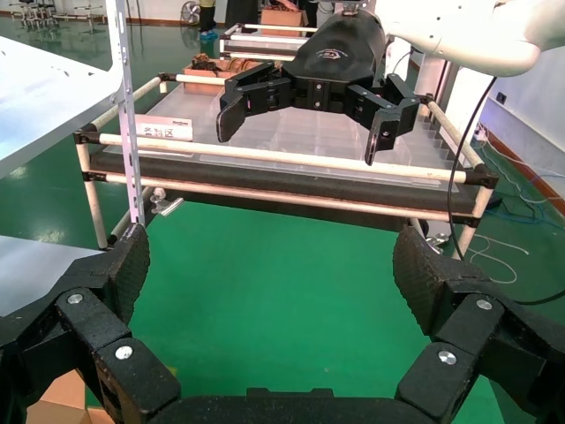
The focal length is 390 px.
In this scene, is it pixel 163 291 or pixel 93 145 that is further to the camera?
pixel 93 145

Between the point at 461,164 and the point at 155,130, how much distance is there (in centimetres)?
80.4

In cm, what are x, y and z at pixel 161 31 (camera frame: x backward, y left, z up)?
(-508.6, 163.5, 244.4)

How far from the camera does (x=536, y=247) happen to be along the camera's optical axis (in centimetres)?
222.1

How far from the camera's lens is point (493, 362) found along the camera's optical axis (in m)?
0.107

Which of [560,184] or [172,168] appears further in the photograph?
[560,184]

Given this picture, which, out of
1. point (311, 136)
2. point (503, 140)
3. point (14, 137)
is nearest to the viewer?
point (14, 137)

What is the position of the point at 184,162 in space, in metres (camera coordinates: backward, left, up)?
(-1.009, 0.261, 0.133)

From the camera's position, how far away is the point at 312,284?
0.636m

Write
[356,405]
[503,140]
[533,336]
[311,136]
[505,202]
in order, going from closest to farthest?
[356,405]
[533,336]
[311,136]
[505,202]
[503,140]

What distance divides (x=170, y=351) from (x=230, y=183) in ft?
1.837

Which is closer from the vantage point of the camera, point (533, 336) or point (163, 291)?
point (533, 336)

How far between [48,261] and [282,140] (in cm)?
69.6

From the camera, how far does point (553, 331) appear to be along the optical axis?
0.337 feet

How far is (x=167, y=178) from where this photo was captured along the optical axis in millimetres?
1000

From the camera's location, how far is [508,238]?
89.26 inches

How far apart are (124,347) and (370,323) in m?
0.540

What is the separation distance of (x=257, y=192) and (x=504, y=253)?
67.98 inches

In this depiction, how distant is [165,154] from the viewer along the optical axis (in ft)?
3.344

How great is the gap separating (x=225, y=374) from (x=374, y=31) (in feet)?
1.398

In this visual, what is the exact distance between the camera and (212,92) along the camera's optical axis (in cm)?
145.6

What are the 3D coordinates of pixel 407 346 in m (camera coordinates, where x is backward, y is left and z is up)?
(-0.554, -0.175, -0.191)

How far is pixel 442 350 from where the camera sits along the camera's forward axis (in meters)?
0.090
